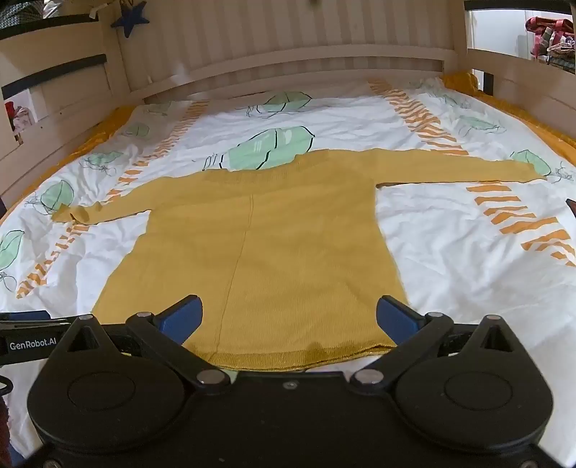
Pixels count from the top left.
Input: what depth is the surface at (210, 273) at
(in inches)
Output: 12 inches.
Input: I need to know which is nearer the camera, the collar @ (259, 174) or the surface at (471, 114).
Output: The collar @ (259, 174).
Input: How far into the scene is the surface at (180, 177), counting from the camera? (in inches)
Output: 22 inches.
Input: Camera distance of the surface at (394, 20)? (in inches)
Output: 36 inches.
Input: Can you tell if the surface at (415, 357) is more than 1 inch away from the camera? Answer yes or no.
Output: Yes.
